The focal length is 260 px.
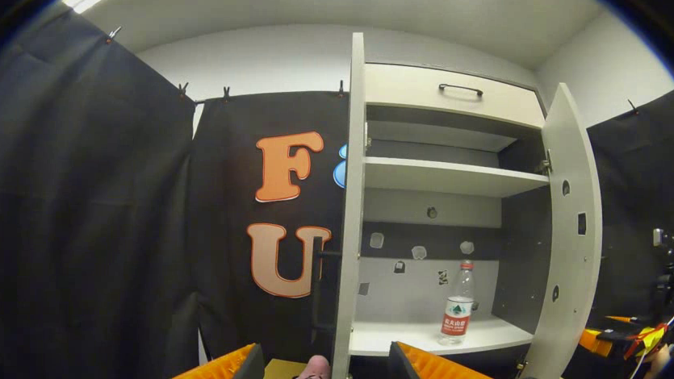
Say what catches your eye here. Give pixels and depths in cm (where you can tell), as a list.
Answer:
- clear bottle (458, 305)
- white cabinet (448, 177): 60.8 cm

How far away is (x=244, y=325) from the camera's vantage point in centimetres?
87.3

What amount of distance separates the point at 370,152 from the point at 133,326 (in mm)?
1000

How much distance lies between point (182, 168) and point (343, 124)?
0.70 m

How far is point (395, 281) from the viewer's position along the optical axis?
0.73m

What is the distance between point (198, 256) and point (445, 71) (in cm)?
111.7

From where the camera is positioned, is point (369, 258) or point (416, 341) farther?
point (369, 258)

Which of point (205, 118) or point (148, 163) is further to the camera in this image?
point (205, 118)

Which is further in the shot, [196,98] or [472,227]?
[196,98]

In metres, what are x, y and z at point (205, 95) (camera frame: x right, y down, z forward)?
(-0.701, -0.609, 1.200)

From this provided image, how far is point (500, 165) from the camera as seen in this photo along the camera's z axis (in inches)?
29.91

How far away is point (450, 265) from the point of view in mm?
725

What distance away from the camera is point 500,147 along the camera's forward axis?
724mm

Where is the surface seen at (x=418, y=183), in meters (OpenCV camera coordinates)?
(0.227, -0.023, 0.696)

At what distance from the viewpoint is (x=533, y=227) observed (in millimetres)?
546

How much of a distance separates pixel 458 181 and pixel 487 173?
0.10 m

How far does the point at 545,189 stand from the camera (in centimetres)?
51.1

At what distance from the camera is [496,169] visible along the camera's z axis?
52.7 centimetres
